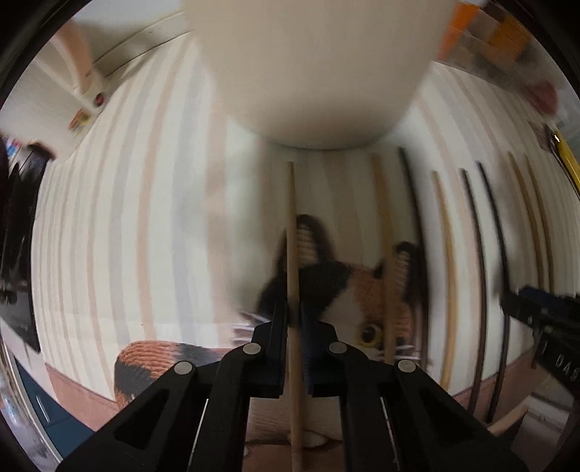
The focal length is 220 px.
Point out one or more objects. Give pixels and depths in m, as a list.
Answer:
- big cream container (315,73): 0.067 m
- light wooden chopstick (292,254): 0.129 m

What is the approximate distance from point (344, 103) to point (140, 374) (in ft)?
0.75

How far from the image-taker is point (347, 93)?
7.8 centimetres

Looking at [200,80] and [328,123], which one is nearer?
[328,123]

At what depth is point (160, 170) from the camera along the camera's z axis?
14.7 cm

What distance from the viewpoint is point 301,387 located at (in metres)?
0.12

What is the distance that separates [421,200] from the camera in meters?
0.13

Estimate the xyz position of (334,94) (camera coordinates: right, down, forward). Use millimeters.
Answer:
(18, -66, 79)

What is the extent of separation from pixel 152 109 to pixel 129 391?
26.8cm

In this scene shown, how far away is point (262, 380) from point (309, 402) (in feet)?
0.27

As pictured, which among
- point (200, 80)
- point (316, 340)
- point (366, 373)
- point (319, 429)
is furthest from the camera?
point (200, 80)

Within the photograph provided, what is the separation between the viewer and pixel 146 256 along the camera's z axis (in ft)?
0.46

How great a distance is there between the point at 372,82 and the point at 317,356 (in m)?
0.11

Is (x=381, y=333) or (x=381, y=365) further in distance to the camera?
(x=381, y=333)

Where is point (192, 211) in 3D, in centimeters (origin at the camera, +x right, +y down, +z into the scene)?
(-6.8, -2.4, 14.0)

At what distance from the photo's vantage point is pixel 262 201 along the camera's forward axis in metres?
0.14

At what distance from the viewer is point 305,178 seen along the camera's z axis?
0.449 feet

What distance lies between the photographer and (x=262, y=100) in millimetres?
91
